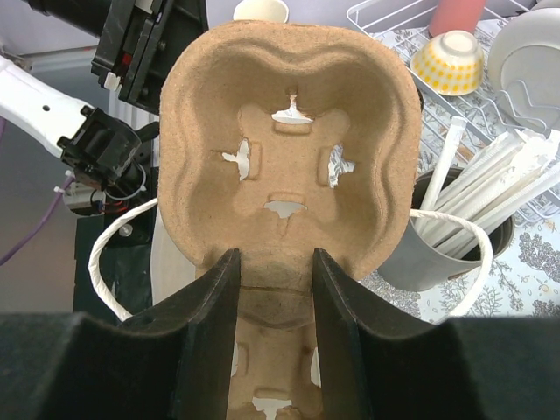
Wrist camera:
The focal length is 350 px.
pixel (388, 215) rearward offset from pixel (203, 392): 6.6 cm
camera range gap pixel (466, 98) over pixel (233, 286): 46.4 cm
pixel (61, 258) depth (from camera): 49.3 cm
